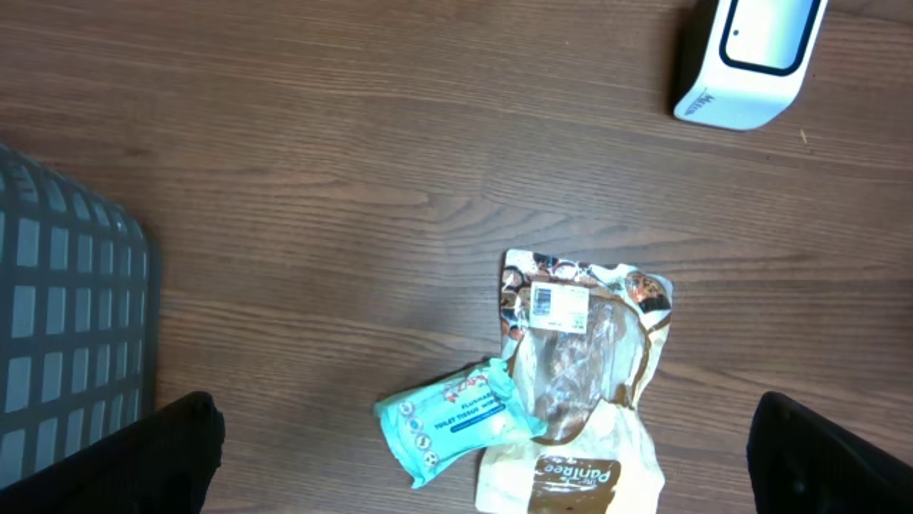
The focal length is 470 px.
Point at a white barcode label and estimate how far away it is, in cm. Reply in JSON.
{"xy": [559, 309], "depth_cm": 39.7}
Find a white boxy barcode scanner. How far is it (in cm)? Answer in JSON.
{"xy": [749, 37], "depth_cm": 38.1}
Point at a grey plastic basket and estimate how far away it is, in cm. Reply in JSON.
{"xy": [77, 250], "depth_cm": 28.3}
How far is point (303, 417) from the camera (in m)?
0.396
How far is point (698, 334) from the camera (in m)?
0.428
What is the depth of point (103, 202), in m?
0.328
